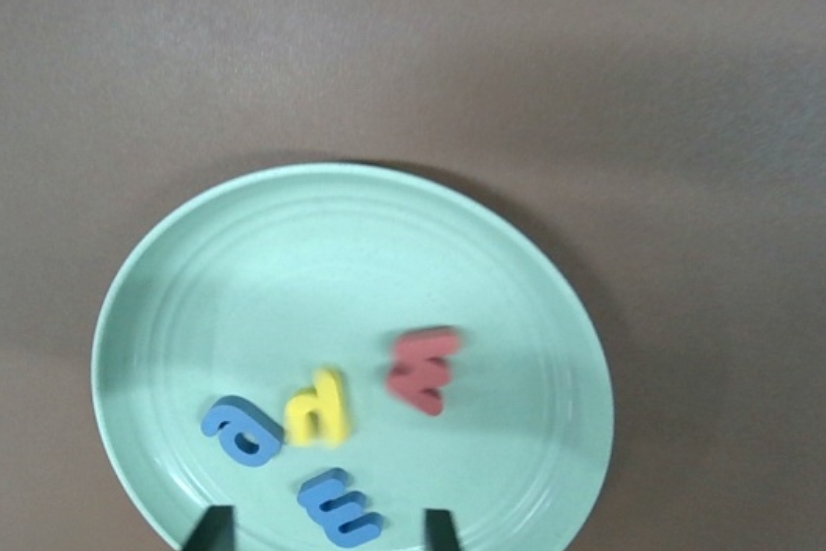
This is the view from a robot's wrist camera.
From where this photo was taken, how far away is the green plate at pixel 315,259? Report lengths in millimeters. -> 228 millimeters
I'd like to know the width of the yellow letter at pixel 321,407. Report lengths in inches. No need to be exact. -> 1 inch
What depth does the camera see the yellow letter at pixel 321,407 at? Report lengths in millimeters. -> 247 millimeters
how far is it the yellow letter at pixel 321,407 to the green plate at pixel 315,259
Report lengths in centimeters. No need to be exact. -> 6 centimeters
